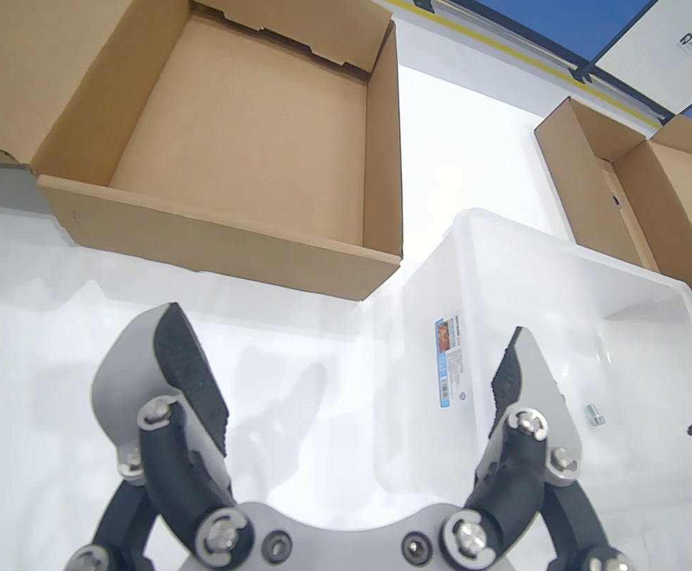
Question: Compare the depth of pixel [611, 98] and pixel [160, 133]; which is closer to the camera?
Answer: pixel [160, 133]

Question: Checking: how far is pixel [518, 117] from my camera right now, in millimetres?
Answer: 543

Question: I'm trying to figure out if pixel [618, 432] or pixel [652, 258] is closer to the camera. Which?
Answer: pixel [618, 432]

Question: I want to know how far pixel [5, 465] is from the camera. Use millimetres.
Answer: 156

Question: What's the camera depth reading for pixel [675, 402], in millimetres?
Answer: 315

